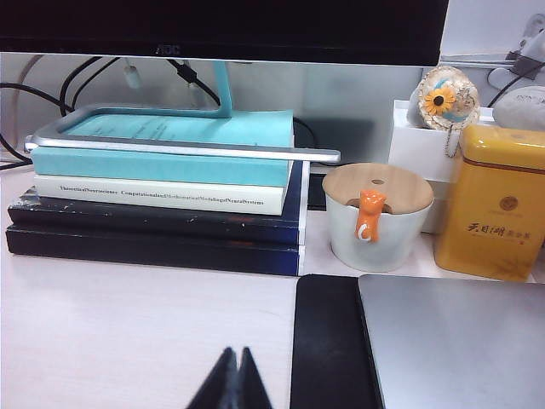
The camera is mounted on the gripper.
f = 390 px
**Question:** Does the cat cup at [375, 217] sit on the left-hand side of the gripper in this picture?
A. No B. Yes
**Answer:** A.

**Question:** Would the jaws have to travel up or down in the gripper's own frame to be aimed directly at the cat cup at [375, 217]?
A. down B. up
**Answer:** A.

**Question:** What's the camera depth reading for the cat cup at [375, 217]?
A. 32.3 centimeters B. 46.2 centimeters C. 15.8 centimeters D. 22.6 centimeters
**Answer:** A.

